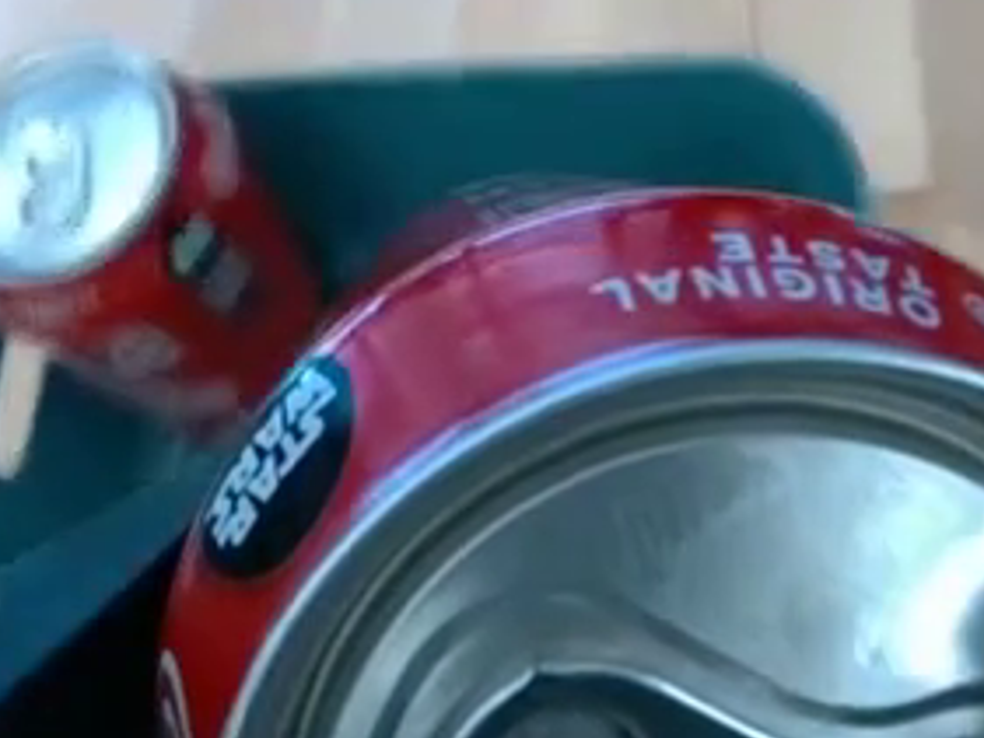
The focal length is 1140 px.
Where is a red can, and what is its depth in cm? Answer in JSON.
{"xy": [117, 232], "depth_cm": 22.1}
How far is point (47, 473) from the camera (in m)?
0.281
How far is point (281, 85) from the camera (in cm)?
27.3
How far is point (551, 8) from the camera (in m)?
0.364
